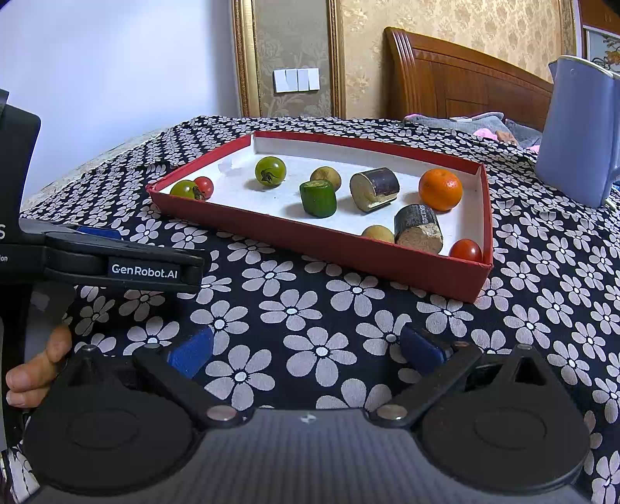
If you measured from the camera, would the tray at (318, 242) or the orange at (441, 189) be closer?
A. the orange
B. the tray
B.
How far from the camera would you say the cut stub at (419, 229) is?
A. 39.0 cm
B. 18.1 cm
B.
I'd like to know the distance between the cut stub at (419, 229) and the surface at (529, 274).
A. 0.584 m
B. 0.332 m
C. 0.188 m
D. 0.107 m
D.
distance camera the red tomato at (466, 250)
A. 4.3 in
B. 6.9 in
B.
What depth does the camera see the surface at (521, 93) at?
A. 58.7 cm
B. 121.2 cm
B.
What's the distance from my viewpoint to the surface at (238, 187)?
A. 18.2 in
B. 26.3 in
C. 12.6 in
C.
